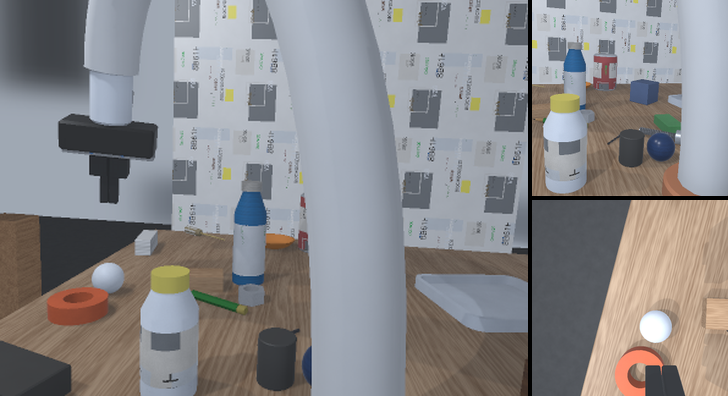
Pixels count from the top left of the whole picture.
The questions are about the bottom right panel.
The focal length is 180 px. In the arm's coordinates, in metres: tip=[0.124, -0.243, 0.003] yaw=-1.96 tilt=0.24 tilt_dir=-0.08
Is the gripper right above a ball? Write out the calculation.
Ball: pixel (655, 326)
Where the gripper would land: (659, 340)
Offset right in the picture ≈ -0.005 m
Offset up in the picture ≈ 0.017 m
Picture right, in the arm's axes = (cos(yaw), sin(yaw)) = (cos(-1.96), sin(-1.96)) = (-0.379, -0.925)
Picture up, in the arm's axes = (-sin(yaw), cos(yaw)) = (0.925, -0.379)
Move = offset right × picture right + offset up × picture up = -0.005 × (-0.379, -0.925) + 0.017 × (0.925, -0.379) = (0.018, -0.002) m
New position = tip + move = (0.124, -0.243) + (0.018, -0.002) = (0.142, -0.245) m
Distance to move = √(0.018² + (-0.002)²) = 0.018 m
Lined up (within 0.02 m)? 0.018 < 0.02, so yes
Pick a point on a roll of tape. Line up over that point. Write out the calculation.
Roll of tape: pixel (625, 375)
Where the gripper would land: (659, 340)
Offset right in the picture ≈ -0.043 m
Offset up in the picture ≈ -0.048 m
Picture right, in the arm's axes = (cos(yaw), sin(yaw)) = (cos(-1.96), sin(-1.96)) = (-0.379, -0.925)
Picture up, in the arm's axes = (-sin(yaw), cos(yaw)) = (0.925, -0.379)
Move = offset right × picture right + offset up × picture up = -0.043 × (-0.379, -0.925) + (-0.048) × (0.925, -0.379) = (-0.028, 0.058) m
New position = tip + move = (0.124, -0.243) + (-0.028, 0.058) = (0.096, -0.185) m
Distance to move = √((-0.028)² + 0.058²) = 0.064 m
Already lined up (within 0.02 m)? 0.064 ≥ 0.02, so no
